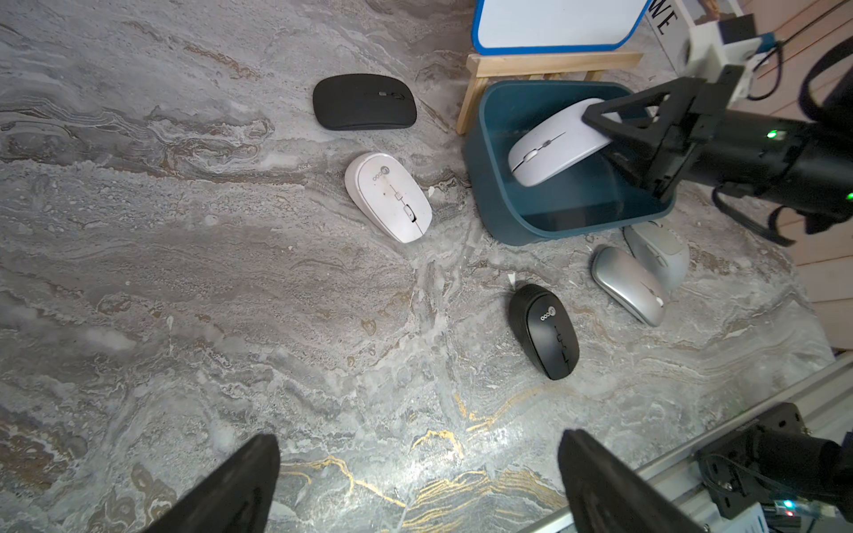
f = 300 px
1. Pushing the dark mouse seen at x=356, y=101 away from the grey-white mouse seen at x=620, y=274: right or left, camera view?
left
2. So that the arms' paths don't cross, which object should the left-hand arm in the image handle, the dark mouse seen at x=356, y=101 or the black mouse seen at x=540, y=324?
the dark mouse
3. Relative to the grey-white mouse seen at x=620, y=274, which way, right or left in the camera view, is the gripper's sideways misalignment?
left
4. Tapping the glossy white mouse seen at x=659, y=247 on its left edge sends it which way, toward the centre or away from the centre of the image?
away from the centre
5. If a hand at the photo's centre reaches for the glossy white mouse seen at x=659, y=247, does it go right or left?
right
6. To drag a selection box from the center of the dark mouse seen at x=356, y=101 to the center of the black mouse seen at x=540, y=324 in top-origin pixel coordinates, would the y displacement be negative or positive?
positive
